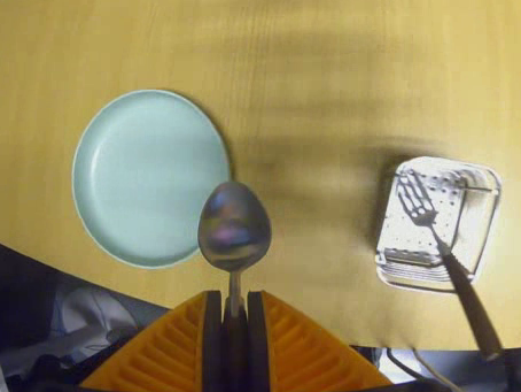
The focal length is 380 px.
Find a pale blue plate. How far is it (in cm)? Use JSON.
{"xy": [150, 166], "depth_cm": 40.6}
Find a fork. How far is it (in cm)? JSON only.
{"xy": [410, 189], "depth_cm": 30.2}
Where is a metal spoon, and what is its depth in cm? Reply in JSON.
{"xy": [236, 237], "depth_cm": 14.2}
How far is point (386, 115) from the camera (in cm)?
33.2
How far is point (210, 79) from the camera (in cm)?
40.0
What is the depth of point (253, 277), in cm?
35.9
